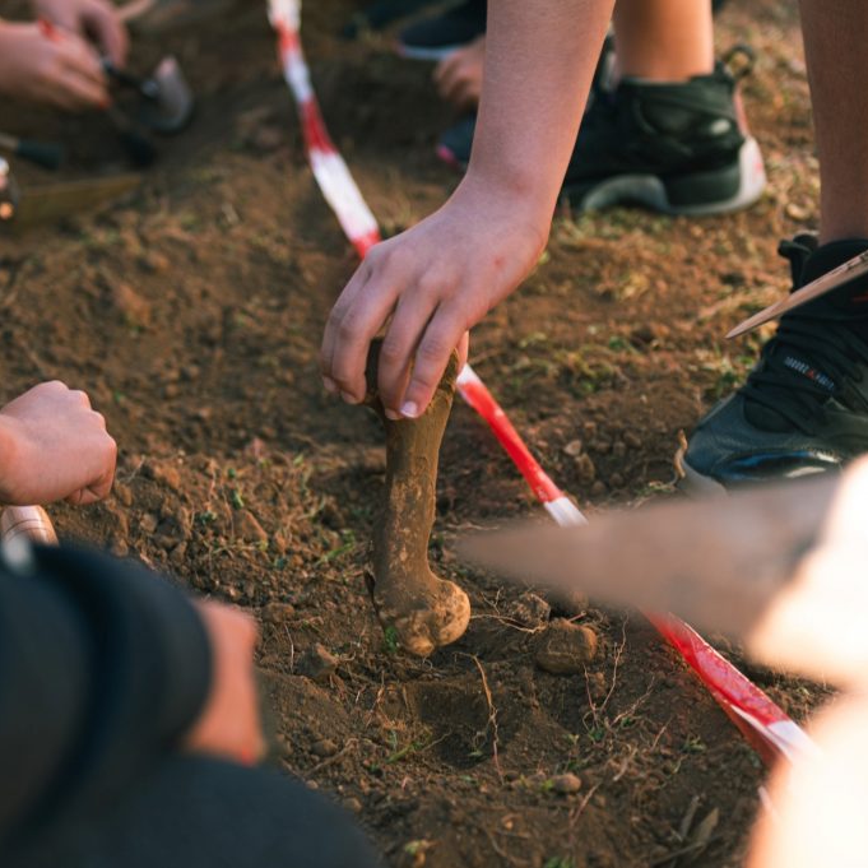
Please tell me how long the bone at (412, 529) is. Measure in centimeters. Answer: 18.6 cm
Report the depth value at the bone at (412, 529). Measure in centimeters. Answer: 109.9 cm
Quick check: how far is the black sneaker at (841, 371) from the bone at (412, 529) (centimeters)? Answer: 31.1 cm
